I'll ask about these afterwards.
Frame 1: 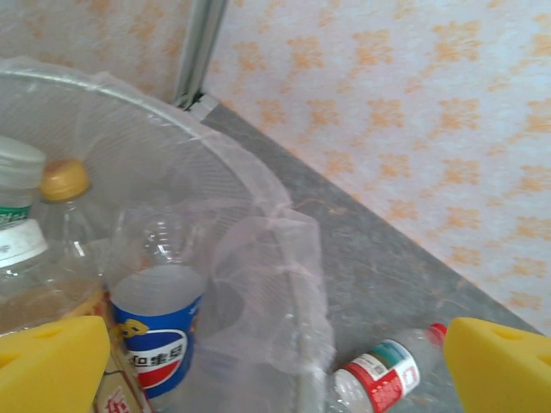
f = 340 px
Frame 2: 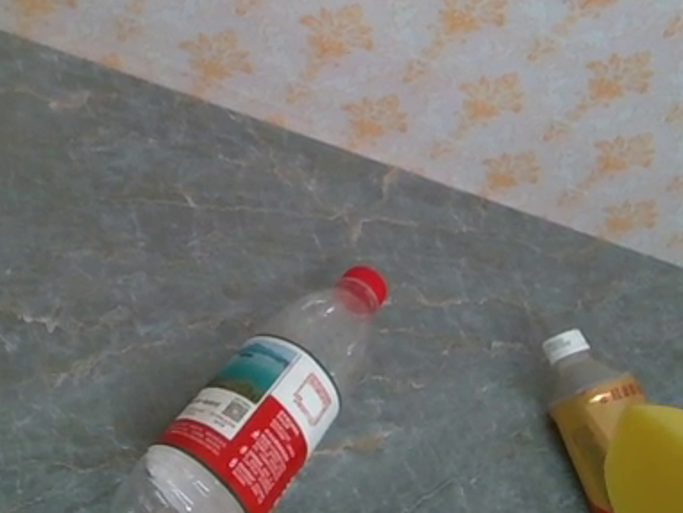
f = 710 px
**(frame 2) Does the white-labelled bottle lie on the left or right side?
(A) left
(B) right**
(A) left

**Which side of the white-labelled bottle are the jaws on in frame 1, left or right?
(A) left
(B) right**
(A) left

